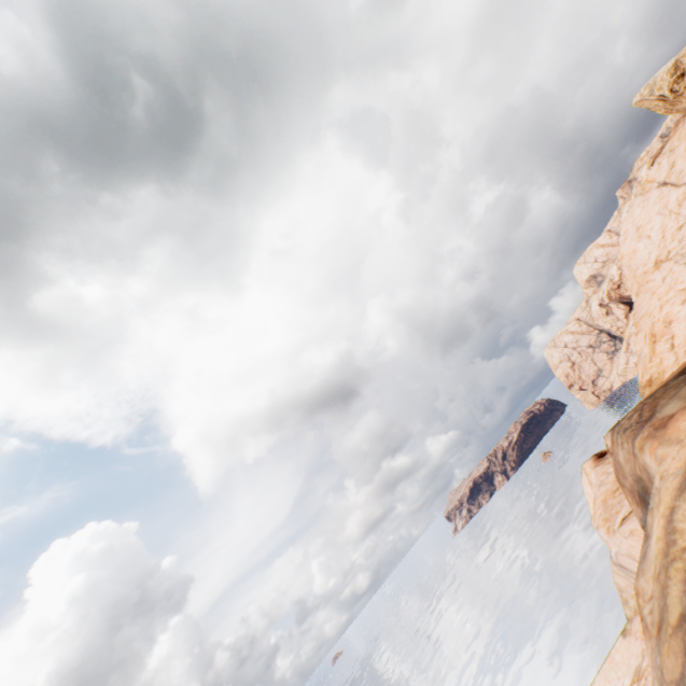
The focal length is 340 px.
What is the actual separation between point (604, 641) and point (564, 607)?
557 inches

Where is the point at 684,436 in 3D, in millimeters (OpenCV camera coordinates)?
(7496, 2055, 7558)

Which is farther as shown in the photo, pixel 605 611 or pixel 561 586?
pixel 561 586

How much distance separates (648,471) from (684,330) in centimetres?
934

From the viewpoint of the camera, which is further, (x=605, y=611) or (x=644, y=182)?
(x=605, y=611)

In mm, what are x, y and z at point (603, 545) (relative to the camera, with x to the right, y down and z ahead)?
(45472, 35308, 60117)

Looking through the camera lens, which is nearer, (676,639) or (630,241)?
(676,639)

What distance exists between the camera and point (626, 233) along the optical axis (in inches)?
716

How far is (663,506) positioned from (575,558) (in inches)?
3097

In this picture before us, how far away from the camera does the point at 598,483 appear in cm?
2191

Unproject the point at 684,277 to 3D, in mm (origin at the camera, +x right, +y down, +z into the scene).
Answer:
(14457, -2786, 14566)

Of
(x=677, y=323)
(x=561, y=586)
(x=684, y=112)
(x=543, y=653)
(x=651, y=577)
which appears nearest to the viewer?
(x=651, y=577)

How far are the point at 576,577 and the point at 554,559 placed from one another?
13765mm

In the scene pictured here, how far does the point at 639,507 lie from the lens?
9394mm

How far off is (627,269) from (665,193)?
3.62m

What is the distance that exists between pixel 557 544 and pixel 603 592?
91.7ft

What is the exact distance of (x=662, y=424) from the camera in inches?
336

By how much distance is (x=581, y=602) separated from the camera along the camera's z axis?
54.1m

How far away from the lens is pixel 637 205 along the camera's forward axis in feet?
58.7

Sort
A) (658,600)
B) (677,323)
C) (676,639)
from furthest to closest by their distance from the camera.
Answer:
(677,323) > (658,600) > (676,639)

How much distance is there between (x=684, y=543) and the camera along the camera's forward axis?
244 inches

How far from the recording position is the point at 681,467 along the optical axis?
713cm

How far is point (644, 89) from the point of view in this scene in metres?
71.1
